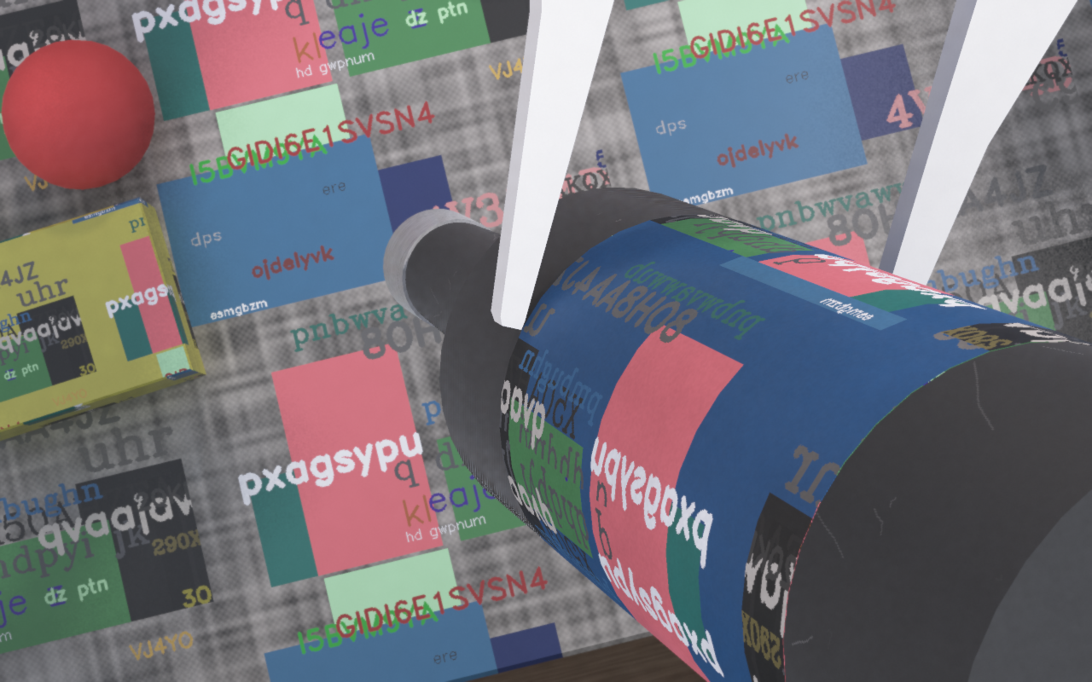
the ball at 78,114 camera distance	669 mm
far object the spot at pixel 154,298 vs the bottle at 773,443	the spot at pixel 154,298
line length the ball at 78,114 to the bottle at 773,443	466 mm
